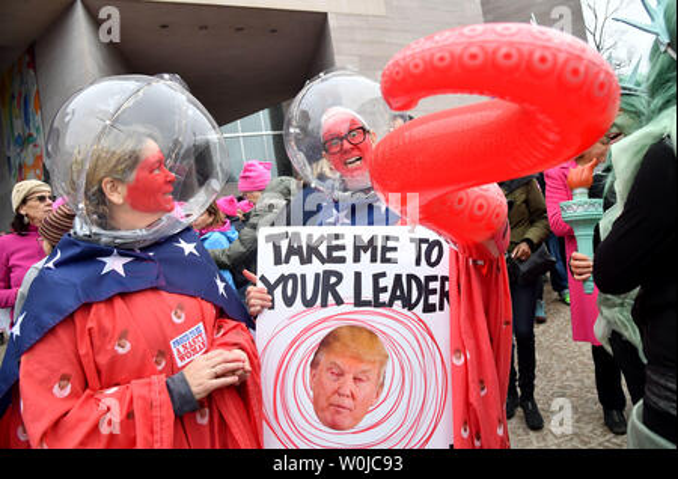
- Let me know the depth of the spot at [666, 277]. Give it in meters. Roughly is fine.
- 1.27 m
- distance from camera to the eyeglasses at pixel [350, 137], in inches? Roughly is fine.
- 73 in
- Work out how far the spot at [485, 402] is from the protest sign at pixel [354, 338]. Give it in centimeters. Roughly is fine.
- 35 cm
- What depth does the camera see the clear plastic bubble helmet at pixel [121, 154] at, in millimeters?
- 1559 mm
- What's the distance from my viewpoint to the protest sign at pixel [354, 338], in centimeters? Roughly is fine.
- 175 cm
